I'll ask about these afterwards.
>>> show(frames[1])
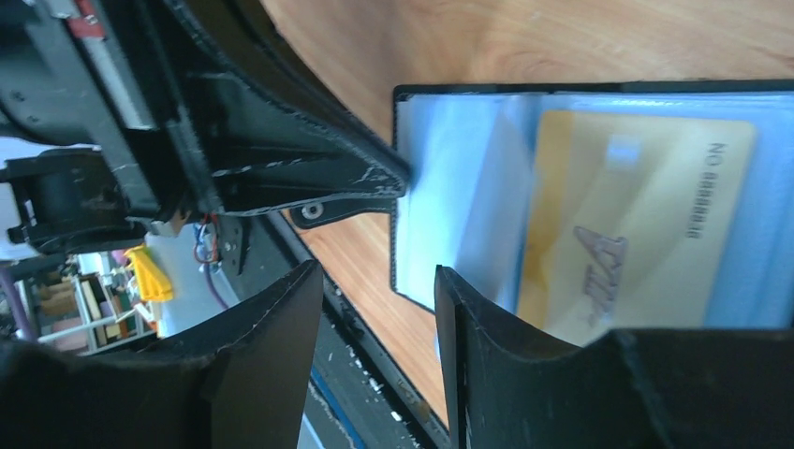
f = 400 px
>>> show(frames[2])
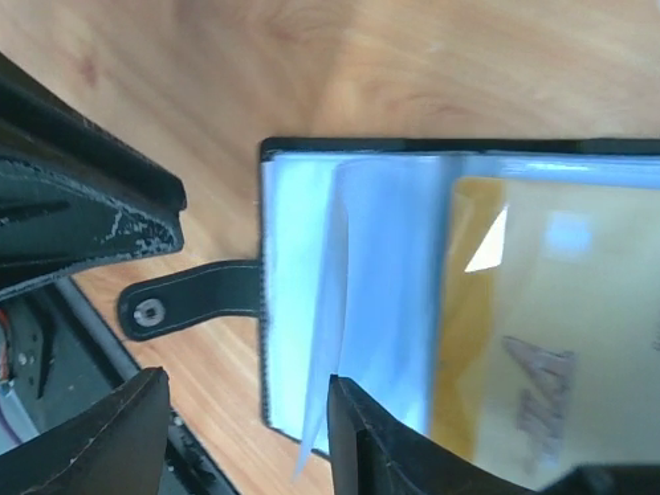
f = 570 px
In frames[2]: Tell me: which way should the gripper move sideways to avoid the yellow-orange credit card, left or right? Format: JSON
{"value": "left"}
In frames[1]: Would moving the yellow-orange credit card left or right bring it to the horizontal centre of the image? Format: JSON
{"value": "left"}
